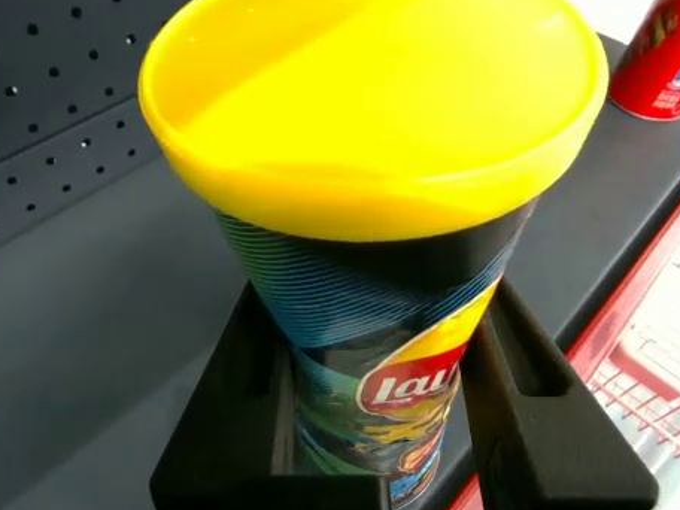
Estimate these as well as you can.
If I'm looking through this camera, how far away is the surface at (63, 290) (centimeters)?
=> Maybe 28.1 centimeters.
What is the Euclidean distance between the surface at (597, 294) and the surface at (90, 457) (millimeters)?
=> Roughly 286 millimeters in a straight line.
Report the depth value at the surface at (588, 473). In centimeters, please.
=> Roughly 6.6 centimeters from the viewpoint.
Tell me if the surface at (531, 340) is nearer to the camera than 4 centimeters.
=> no
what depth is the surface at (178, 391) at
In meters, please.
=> It's about 0.243 meters away.
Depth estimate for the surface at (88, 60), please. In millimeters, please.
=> That's 285 millimeters.
